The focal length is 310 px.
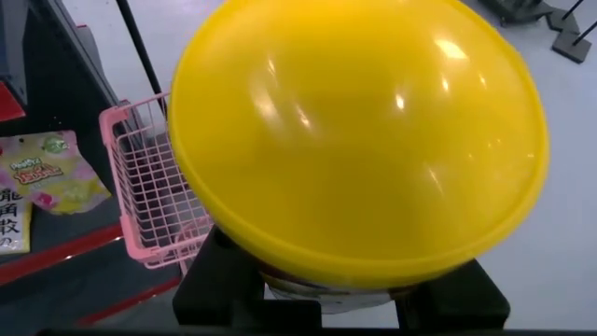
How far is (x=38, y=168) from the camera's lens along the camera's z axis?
1.919 feet

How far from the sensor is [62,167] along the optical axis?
59.4cm

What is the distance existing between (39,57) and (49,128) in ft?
0.68

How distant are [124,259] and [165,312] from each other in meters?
0.23

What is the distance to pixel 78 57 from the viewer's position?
0.65m

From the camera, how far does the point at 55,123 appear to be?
74.7cm

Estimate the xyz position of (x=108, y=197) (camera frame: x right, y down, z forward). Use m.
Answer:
(-0.439, 0.065, 0.718)

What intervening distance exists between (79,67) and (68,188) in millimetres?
260

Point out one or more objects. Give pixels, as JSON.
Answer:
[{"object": "yellow lid", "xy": [359, 140]}]

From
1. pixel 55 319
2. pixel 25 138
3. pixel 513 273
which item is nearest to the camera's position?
pixel 25 138

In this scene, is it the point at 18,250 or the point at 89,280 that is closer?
the point at 18,250

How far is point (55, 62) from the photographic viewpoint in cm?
62.9

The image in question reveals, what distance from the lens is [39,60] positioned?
612mm

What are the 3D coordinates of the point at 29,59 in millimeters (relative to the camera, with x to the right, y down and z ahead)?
(-521, -216, 601)

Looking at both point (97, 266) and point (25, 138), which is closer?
point (25, 138)

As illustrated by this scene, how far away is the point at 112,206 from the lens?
70.8 centimetres

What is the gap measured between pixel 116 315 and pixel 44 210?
510mm

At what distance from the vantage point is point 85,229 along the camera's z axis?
682 mm
